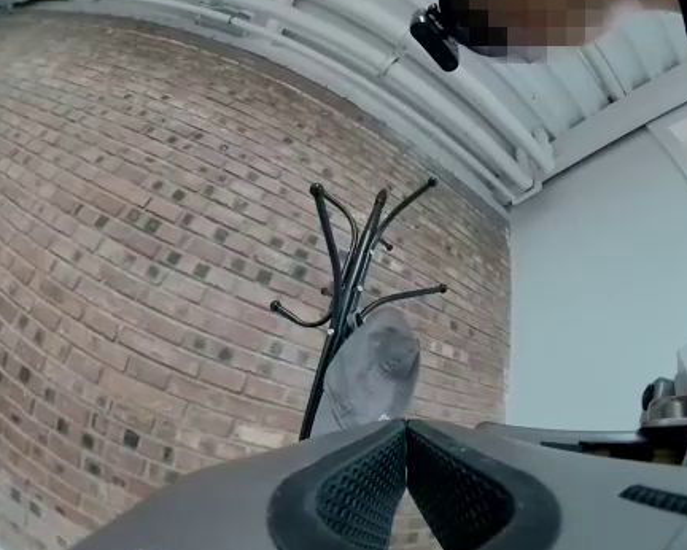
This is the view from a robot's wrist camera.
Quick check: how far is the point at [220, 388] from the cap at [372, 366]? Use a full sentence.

The straight-line distance between the point at [220, 388] and the cap at [372, 366] is 48.9 centimeters.

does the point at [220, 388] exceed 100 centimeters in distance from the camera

No

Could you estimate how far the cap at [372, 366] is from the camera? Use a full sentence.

Seen from the camera, the cap at [372, 366] lies at a depth of 27.1 centimeters.

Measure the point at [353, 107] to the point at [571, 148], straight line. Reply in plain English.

Straight-line distance, the point at [353, 107] to the point at [571, 148]: 131.7 centimeters.

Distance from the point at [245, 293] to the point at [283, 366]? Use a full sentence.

The direct distance between the point at [283, 366] and the point at [245, 293] works out to 22.7 centimeters.

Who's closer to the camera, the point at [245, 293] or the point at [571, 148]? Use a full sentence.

In this photo, of the point at [245, 293] and the point at [571, 148], the one closer to the camera is the point at [245, 293].

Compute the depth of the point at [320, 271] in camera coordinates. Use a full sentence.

The point at [320, 271] is at a depth of 77.9 centimeters.

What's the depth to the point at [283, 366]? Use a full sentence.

Looking through the camera, the point at [283, 366] is about 63.6 centimeters away.

